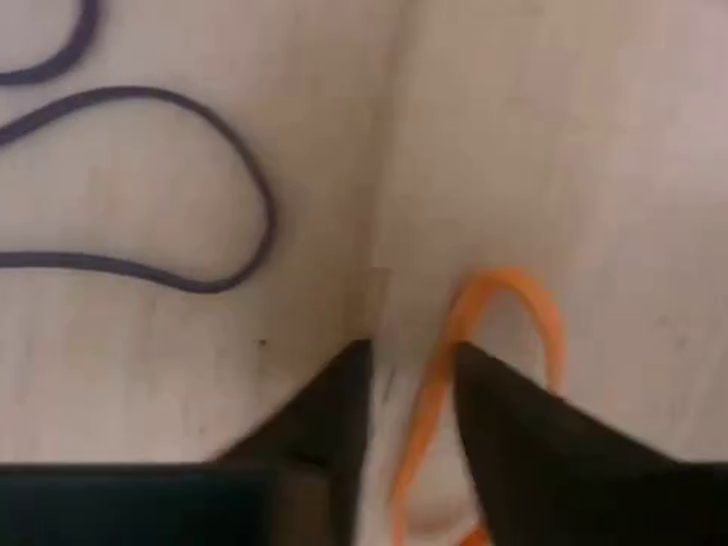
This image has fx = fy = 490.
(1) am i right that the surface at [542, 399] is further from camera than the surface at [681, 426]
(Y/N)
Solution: N
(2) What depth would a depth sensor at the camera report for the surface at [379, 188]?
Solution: 9.0 cm
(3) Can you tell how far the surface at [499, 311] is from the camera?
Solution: 10.0 cm
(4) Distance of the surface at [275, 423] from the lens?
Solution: 6.8 cm
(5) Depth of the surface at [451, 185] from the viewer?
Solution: 9.1 cm
